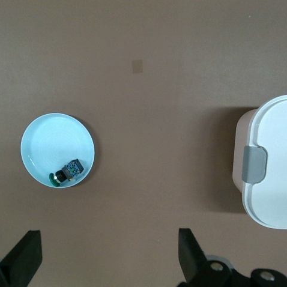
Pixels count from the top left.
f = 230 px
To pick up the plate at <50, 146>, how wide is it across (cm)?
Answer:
It measures about 18.8 cm.
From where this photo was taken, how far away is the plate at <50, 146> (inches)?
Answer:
It's 23.1 in away.
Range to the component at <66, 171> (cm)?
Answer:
Its depth is about 55.8 cm.
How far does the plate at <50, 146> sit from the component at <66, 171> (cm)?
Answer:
Close to 8.3 cm.
